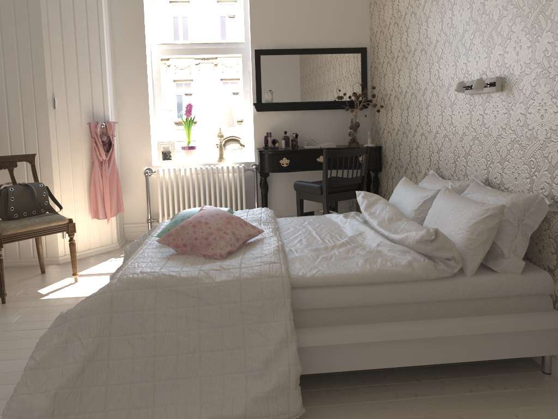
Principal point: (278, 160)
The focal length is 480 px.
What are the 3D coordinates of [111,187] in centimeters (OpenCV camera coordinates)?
(-143, 23, 413)

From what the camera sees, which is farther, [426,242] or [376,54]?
[376,54]

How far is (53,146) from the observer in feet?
12.3

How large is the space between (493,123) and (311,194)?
5.31 ft

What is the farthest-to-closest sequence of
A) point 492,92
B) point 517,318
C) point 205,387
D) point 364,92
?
1. point 364,92
2. point 492,92
3. point 517,318
4. point 205,387

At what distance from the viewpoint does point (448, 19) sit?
9.44ft

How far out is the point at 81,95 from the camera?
3919mm

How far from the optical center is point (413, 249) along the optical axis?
204 centimetres

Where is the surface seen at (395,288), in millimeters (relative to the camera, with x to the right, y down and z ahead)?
(466, 510, 1927)

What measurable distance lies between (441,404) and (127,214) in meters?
3.37

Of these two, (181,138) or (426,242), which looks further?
(181,138)

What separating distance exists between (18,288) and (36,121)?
4.13 feet

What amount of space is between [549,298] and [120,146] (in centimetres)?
362

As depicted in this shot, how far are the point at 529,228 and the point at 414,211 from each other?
67 cm

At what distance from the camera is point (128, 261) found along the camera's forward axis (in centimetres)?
211

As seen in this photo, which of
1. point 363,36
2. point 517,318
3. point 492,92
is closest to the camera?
point 517,318

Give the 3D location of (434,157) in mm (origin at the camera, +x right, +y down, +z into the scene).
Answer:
(1020, -20, 3153)

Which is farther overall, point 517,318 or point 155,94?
point 155,94

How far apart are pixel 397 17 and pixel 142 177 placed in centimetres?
263

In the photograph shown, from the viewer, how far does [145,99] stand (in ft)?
14.5

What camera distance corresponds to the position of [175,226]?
2392 mm

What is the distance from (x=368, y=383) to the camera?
6.52 ft

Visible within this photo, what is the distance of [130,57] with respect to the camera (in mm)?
4361
